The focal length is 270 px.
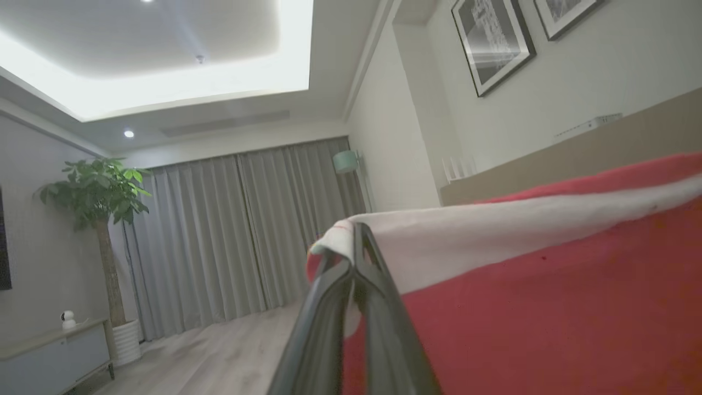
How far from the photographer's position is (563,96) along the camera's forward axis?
3.847 feet

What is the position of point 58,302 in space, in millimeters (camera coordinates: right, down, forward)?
(-2333, 741, 2006)

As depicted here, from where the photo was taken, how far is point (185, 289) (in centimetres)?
321.2

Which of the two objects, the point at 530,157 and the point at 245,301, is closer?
the point at 530,157

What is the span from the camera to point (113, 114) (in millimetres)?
2511

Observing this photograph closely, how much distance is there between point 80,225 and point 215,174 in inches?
56.70

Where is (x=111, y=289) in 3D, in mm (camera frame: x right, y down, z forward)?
(-2248, 748, 2425)

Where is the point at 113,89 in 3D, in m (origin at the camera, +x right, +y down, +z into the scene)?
(-2.166, -1.097, 2.343)

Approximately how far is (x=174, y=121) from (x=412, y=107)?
265.5 cm

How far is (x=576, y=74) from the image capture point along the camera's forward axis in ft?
3.60

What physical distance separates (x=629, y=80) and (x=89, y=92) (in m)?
3.68

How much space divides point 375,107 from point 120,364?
3300mm

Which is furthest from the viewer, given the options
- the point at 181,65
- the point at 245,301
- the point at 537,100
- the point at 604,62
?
the point at 245,301

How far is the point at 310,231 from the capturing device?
141.07 inches

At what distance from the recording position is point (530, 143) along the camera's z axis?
1385 millimetres

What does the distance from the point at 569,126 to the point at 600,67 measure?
254mm

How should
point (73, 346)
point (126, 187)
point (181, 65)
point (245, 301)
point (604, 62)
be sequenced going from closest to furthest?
point (604, 62)
point (73, 346)
point (181, 65)
point (126, 187)
point (245, 301)

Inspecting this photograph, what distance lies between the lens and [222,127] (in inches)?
132.40

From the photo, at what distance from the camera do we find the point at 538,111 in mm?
1306

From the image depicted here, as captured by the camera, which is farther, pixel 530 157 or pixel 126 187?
pixel 126 187

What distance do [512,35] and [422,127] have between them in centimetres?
71.8

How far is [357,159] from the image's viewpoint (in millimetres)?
3257

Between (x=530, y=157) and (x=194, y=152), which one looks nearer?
(x=530, y=157)
